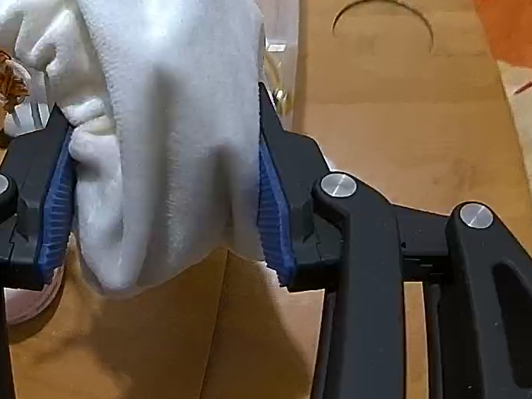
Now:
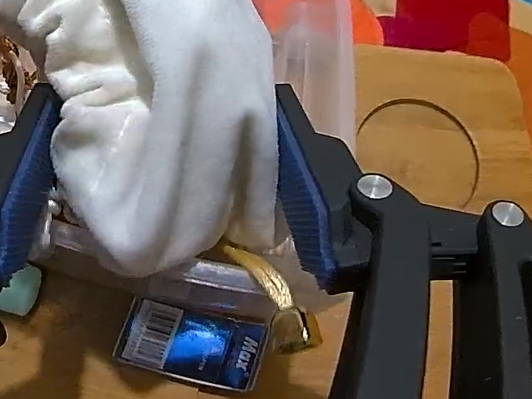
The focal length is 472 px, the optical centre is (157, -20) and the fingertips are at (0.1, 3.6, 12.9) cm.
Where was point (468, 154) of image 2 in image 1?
[425, 33]
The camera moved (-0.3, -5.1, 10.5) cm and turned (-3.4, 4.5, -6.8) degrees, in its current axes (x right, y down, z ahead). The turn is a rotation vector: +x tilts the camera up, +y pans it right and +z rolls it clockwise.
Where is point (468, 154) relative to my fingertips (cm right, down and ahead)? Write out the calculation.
Match in image 1: (425, 33)
Lens distortion: too large to triangulate
Estimated depth ≈ 18.3 cm
Right of the camera ≈ 15.3 cm
Down from the camera ≈ 8.6 cm
Offset = (right, down, depth) − fingertips = (15.3, 8.6, 18.3) − (0.1, 3.6, 12.9) = (15.2, 5.0, 5.4) cm
Between the fingers? no
